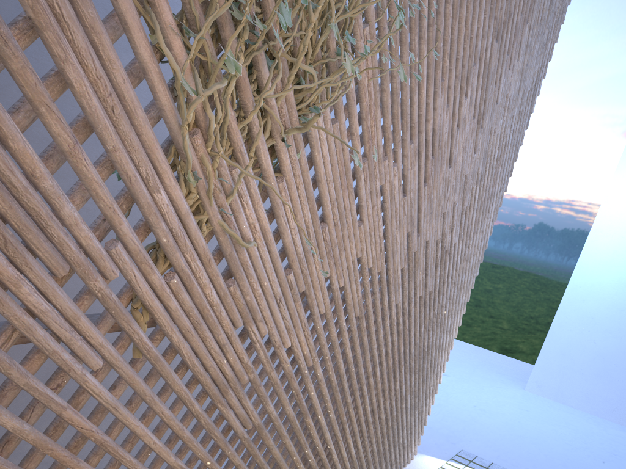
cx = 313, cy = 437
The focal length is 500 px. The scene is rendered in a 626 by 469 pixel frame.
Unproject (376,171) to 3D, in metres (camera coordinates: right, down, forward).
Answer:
(0.24, -1.01, 1.91)

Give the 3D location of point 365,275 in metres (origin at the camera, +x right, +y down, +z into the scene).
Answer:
(0.23, -0.71, 2.21)

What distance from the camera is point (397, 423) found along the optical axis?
4121 mm

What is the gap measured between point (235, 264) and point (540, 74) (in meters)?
3.63

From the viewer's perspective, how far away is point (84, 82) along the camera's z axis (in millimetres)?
834

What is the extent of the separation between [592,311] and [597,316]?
0.34 feet

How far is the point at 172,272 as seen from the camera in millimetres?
1196

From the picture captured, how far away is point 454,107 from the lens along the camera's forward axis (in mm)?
2402

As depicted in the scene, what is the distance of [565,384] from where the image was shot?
8.24m

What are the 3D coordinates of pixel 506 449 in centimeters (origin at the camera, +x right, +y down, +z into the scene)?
(226, 15, 586)

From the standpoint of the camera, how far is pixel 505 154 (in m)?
3.60

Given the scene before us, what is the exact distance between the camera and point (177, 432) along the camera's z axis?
143 centimetres

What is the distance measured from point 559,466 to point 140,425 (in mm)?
5522

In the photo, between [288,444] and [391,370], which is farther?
[391,370]

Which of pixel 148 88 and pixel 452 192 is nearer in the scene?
pixel 148 88

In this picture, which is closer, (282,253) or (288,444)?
(282,253)

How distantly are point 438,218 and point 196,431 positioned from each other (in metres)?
2.00

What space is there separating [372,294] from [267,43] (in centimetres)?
145

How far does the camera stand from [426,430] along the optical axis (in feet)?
19.3

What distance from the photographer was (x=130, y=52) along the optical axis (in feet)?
7.49

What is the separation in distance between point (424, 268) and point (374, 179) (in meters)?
1.09

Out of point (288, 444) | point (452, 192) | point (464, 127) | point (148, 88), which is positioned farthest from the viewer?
point (452, 192)

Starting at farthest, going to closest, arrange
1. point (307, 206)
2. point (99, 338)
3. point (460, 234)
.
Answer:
point (460, 234)
point (307, 206)
point (99, 338)
